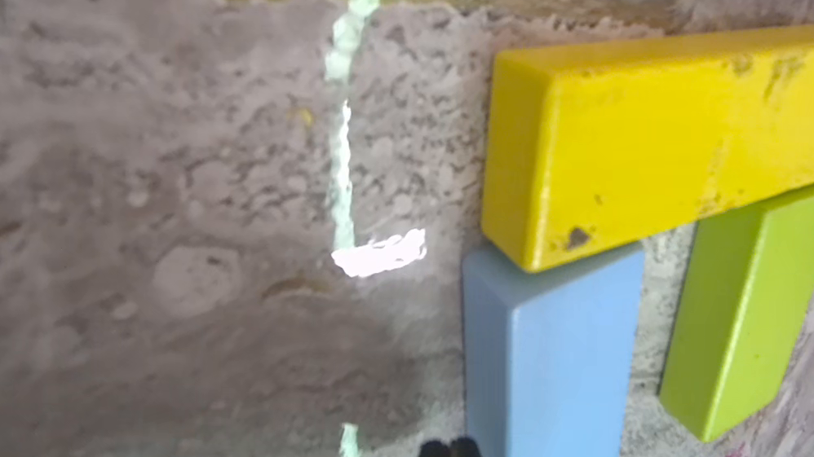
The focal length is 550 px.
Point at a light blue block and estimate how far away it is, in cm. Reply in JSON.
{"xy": [550, 322], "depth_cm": 8.7}
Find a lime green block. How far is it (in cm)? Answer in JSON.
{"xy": [758, 255], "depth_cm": 11.3}
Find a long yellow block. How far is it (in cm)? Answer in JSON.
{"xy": [643, 136], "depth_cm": 8.3}
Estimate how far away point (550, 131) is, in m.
0.074
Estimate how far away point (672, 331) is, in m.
0.137
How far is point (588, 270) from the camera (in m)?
0.088
